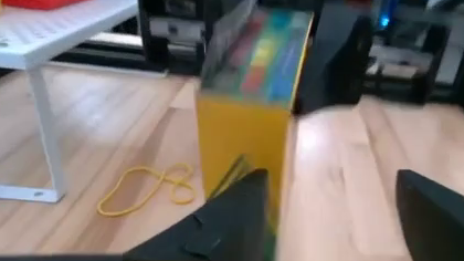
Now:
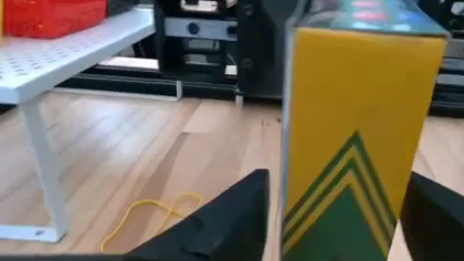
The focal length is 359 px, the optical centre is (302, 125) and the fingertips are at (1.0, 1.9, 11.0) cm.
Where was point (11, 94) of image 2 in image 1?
[19, 60]
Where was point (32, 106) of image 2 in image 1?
[38, 73]
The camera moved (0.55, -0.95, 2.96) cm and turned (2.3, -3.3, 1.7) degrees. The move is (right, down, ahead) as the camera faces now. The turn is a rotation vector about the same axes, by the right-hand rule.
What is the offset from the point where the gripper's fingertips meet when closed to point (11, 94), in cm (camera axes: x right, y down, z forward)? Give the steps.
Match in image 1: (19, 60)
Lens distortion: small
Corrected for the turn = (19, 60) rotated by (-2.3, 3.3, -1.7) degrees = (51, 85)
Parallax in x = 51 − 11 = 40 px
Pixels from centre = 51 − 302 = -251 px
Depth = (focal length × move right − pixels from centre × move ahead) ÷ parallax = (359 × 0.55 − (-251) × 2.96) ÷ 40 = (197.45 − (-742.96)) ÷ 40 = 940.41 ÷ 40 = 23.5 cm
Right of the camera ≈ -19.3 cm
Down from the camera ≈ -2.1 cm
From the fingertips = (right, down, depth) − fingertips = (-19.3, -2.1, 23.5) − (1.0, 1.9, 11.0) = (-20.3, -4.0, 12.5) cm
If I closed now, would that point be between the fingertips? no
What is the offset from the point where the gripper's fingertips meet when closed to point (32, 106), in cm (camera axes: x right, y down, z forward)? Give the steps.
Match in image 1: (38, 73)
Lens distortion: small
Corrected for the turn = (38, 73) rotated by (-2.3, 3.3, -1.7) degrees = (69, 97)
Parallax in x = 69 − 32 = 37 px
Pixels from centre = 69 − 302 = -233 px
Depth = (focal length × move right − pixels from centre × move ahead) ÷ parallax = (359 × 0.55 − (-233) × 2.96) ÷ 37 = (197.45 − (-689.68)) ÷ 37 = 887.13 ÷ 37 = 24.0 cm
Right of the camera ≈ -18.3 cm
Down from the camera ≈ -1.3 cm
From the fingertips = (right, down, depth) − fingertips = (-18.3, -1.3, 24.0) − (1.0, 1.9, 11.0) = (-19.3, -3.2, 13.0) cm
If I closed now, would that point be between the fingertips? no
